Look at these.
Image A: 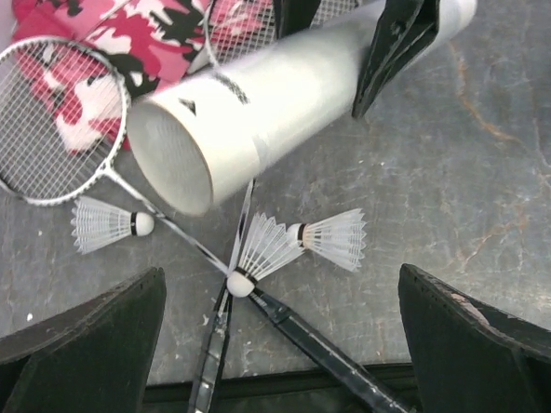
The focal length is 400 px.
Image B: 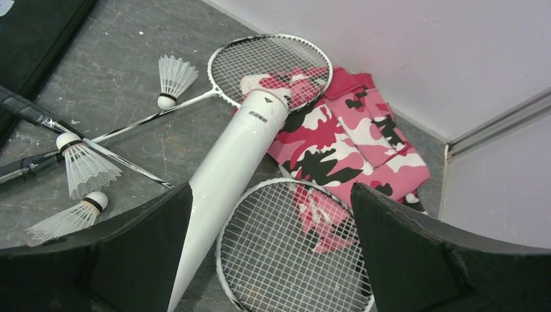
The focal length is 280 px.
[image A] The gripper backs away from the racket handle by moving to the left.
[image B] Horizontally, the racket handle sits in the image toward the left.
